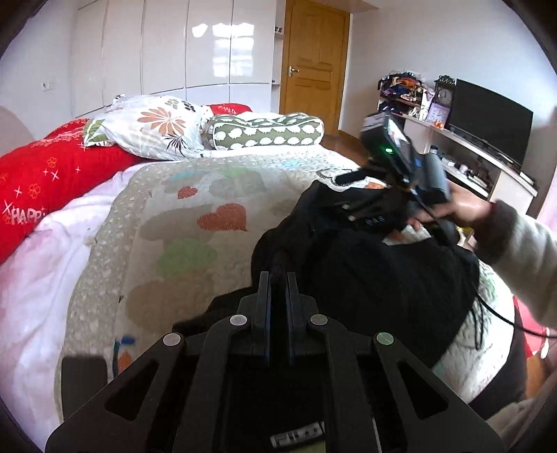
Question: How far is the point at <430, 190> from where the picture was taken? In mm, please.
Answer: 183 mm

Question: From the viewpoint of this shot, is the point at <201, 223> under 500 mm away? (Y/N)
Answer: Y

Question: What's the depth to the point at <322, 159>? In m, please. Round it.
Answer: 0.64 m

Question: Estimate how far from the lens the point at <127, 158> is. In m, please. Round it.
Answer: 0.54 m

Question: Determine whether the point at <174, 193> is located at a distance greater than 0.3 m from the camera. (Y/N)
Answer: Y

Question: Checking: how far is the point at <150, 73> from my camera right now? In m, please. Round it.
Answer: 1.35 m

